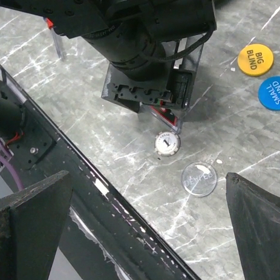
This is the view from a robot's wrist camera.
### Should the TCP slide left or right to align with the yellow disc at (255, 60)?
right

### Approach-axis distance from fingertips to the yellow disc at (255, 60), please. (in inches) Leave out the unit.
10.3

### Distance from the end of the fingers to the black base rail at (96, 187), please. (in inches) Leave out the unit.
11.2

